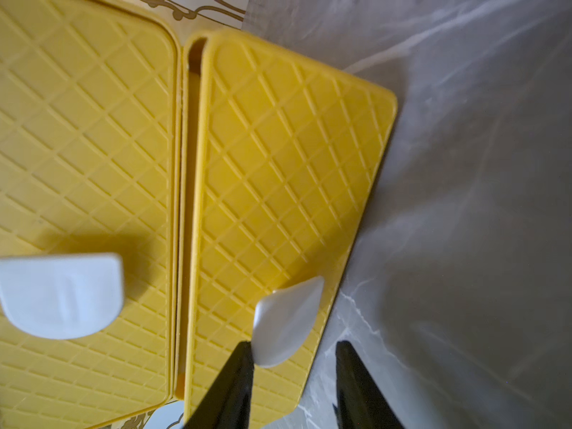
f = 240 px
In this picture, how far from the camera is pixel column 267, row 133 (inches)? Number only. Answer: 3.0
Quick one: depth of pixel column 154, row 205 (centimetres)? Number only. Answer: 9.5
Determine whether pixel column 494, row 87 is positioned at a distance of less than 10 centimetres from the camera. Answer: yes
